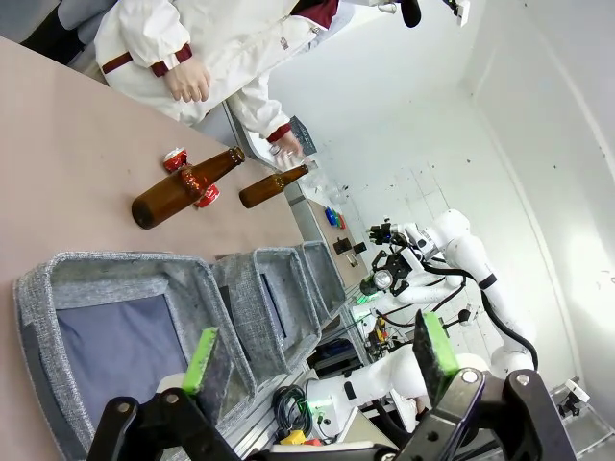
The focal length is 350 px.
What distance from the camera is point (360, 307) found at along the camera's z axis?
87.96 inches

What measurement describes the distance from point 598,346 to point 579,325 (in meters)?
0.373

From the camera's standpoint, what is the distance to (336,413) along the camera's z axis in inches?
39.43

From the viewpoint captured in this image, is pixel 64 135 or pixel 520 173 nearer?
pixel 64 135

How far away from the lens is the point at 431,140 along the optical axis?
3546 mm

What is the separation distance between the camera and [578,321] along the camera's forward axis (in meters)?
2.864

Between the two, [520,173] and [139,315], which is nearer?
[139,315]

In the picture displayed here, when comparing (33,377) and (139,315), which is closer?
(33,377)

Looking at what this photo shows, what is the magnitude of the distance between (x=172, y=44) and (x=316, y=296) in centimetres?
69.4

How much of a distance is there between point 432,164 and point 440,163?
0.086 m

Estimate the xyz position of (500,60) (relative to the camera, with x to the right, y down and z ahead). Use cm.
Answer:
(152.7, -139.6, 223.2)

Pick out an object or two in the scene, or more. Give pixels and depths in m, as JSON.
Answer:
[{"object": "Bottle basket", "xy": [42, 289], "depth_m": 0.222}]

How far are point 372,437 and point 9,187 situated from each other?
1355mm

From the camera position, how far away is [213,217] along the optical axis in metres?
0.727

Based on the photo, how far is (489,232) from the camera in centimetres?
340.4

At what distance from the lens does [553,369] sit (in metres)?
3.170

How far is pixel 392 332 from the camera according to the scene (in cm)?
277.9

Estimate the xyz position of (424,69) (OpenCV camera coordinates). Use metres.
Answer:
(1.054, -1.505, 2.800)
